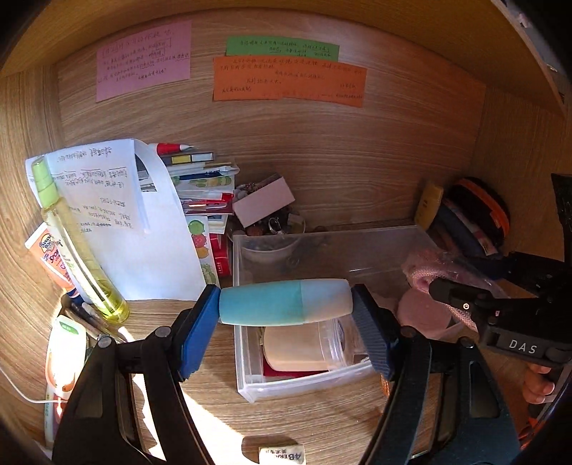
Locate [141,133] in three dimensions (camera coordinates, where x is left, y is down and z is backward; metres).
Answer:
(0.197, -0.134, -0.229)

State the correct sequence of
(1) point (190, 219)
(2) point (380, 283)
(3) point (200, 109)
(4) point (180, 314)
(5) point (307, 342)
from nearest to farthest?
(4) point (180, 314) → (5) point (307, 342) → (1) point (190, 219) → (3) point (200, 109) → (2) point (380, 283)

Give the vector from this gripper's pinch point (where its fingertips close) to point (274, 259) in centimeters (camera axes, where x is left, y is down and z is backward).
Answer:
(1.4, -0.1, -13.8)

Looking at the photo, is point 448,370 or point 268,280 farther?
point 268,280

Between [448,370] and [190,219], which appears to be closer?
[448,370]

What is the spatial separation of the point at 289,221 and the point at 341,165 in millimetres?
125

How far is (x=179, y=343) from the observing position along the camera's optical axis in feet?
0.22

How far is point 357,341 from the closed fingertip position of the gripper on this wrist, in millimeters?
112

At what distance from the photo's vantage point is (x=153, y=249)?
194 mm

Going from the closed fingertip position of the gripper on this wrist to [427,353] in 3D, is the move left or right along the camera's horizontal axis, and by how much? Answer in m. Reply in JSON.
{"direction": "right", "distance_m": 0.050}

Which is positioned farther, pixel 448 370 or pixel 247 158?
pixel 247 158

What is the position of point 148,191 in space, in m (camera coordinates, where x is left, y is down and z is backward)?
(0.113, -0.033, -0.153)

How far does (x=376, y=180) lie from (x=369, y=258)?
144mm

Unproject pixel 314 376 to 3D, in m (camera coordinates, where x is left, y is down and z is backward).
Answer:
(-0.020, 0.099, -0.126)

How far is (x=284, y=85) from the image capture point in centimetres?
23.6

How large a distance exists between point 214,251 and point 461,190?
46.0 centimetres

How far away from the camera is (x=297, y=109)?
0.856ft

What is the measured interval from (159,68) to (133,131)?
93 millimetres

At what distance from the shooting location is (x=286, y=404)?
162 millimetres

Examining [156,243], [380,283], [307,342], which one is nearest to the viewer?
[307,342]

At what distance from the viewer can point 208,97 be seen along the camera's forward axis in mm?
227

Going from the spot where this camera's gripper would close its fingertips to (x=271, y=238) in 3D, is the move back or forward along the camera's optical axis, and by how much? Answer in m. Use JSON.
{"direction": "forward", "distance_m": 0.113}

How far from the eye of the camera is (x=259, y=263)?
26.9cm

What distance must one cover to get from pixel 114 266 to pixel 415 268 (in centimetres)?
31.2

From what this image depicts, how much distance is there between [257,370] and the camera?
17.9 centimetres

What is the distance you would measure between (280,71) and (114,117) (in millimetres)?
233

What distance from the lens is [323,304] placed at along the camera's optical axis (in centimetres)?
10.4
